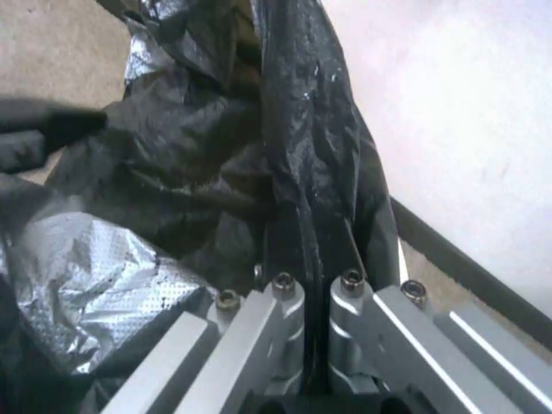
Compute the depth of the point at (x=414, y=179) in camera coordinates. Answer in centimeters. Roughly is fine.
Approximately 52 cm.
In terms of distance to the camera, which is greater: the point at (x=409, y=227) or the point at (x=402, y=49)?
The point at (x=409, y=227).
What distance is the point at (x=422, y=180) from the camera at? Answer in centimeters. Roughly is fine.
Approximately 52 cm.
Roughly how far is the point at (x=402, y=49) from the point at (x=414, y=179) in the actual scene? Answer in centimeters. Roughly is fine.
Approximately 20 cm.
Estimate the real-world distance between the point at (x=395, y=37) and the point at (x=422, y=180). Answer in centimeters. Roughly is fine.
Approximately 21 cm.
which of the point at (x=395, y=37) and the point at (x=416, y=158) does the camera see from farther away
The point at (x=416, y=158).
Roughly how far is the point at (x=416, y=158) from the point at (x=79, y=22) in the actual scene? Answer in centimeters. Roughly is fine.
Approximately 70 cm.
Depth to the point at (x=79, y=22), please. Answer in centimeters. Roughly is fine.
Approximately 57 cm.
